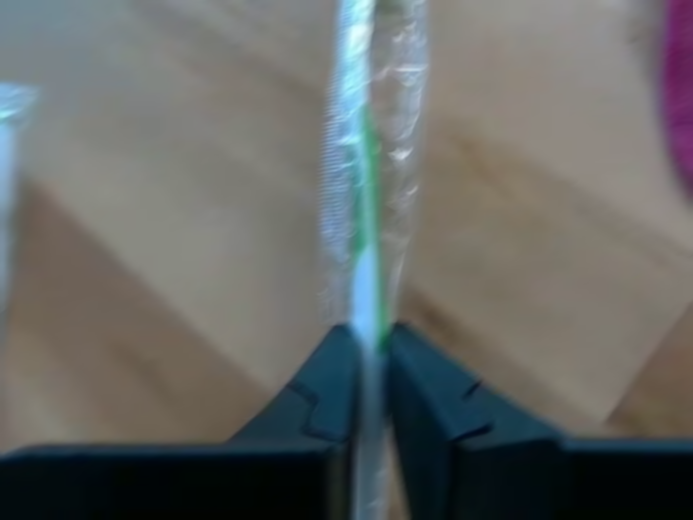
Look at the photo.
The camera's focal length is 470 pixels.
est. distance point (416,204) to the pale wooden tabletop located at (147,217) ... 7.9 cm
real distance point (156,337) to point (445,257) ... 8.2 cm
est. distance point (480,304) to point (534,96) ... 5.8 cm
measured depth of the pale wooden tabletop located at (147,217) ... 13.7 cm
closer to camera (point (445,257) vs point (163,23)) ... Point (445,257)
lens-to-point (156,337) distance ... 12.9 cm
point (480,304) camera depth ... 11.6 cm
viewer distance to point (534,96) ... 12.5 cm
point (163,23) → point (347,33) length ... 6.9 cm
